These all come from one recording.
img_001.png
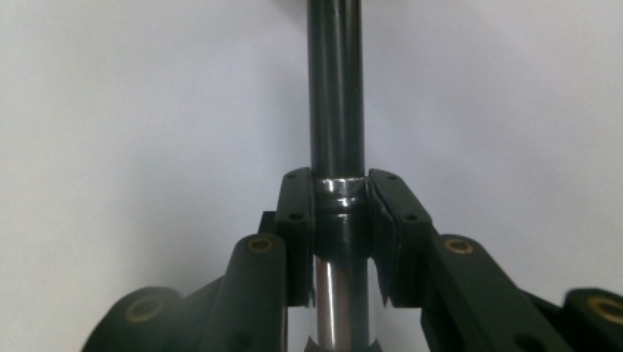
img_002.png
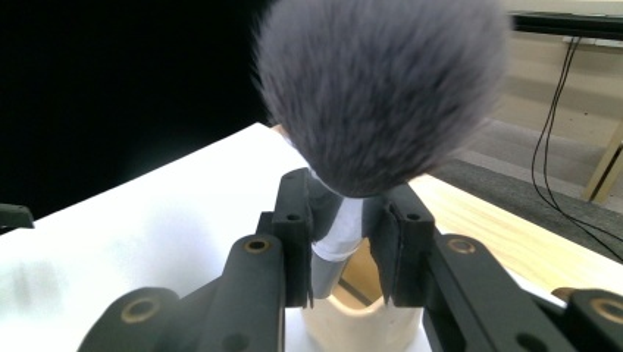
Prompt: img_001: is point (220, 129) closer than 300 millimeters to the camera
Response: Yes

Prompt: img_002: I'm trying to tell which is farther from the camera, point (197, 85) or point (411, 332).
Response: Point (197, 85)

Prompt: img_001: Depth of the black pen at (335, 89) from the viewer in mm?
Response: About 83 millimeters

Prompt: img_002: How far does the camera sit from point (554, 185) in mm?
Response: About 1337 millimeters

